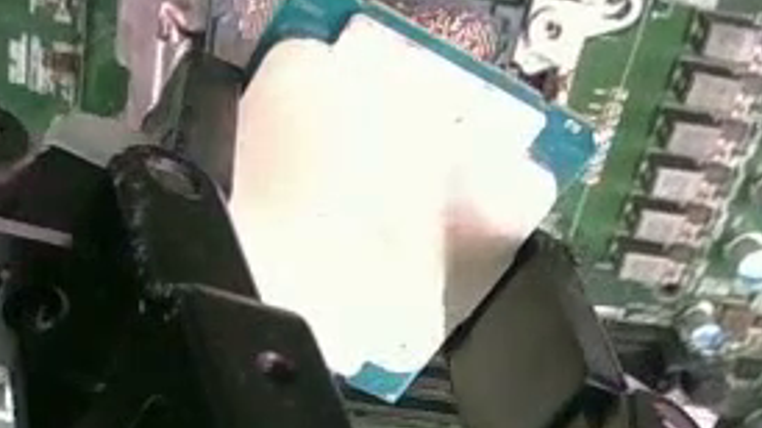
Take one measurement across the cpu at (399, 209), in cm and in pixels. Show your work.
Real span ≈ 4.3 cm
Edge pixels: (238, 102), (500, 277)
Span in the image = √((500 - 238)² + (277 - 102)²) = 315 px
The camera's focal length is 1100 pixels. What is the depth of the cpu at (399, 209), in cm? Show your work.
Depth = focal length × real span / span in the image = 1100 × 4.3 / 315 = 15.0 cm
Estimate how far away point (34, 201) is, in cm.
10.9
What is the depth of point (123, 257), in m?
0.101
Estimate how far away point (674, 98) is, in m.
0.221
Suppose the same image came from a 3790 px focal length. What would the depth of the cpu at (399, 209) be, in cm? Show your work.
Depth = focal length × real span / span in the image = 3790 × 4.3 / 315 = 51.7 cm
